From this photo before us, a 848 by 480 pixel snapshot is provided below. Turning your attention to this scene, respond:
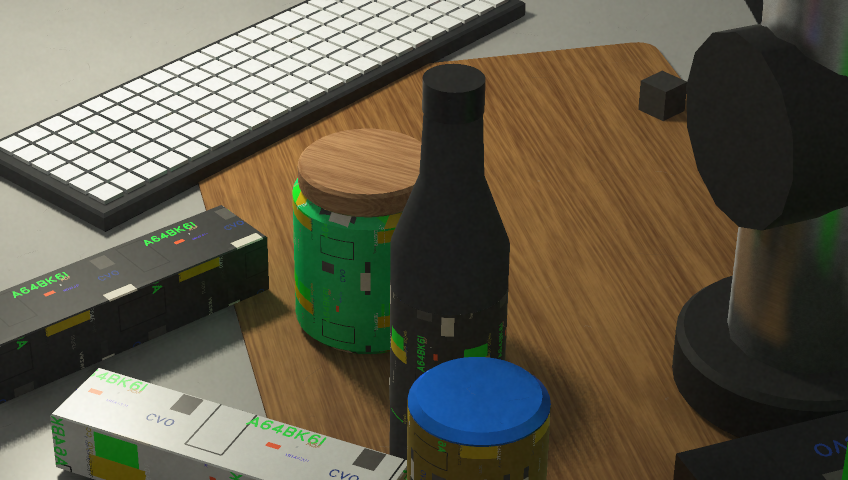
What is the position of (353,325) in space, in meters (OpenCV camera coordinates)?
(-0.040, 0.049, 1.097)

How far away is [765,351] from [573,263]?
7.26 inches

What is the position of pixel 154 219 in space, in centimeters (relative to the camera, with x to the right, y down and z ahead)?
(-17.5, -1.3, 124.4)

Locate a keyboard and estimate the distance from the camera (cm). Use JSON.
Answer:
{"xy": [233, 100], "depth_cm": 134.9}

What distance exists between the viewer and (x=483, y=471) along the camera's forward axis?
2.829 feet

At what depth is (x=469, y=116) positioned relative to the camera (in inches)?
35.67

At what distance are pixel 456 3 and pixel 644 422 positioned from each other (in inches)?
20.52

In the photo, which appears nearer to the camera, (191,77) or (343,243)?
(343,243)

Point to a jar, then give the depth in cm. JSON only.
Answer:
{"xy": [350, 234], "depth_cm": 106.5}

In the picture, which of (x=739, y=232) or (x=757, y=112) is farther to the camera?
(x=739, y=232)

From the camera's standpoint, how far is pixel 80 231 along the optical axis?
1.23 metres

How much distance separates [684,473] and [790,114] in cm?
19.1

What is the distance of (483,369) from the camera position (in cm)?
89.6

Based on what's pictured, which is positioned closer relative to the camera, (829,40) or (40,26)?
(829,40)

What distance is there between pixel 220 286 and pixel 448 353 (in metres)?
0.23

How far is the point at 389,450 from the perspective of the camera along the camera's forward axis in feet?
3.41

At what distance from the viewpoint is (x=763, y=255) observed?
102.1 centimetres

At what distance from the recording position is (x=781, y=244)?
1010 mm

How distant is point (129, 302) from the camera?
110.0 centimetres
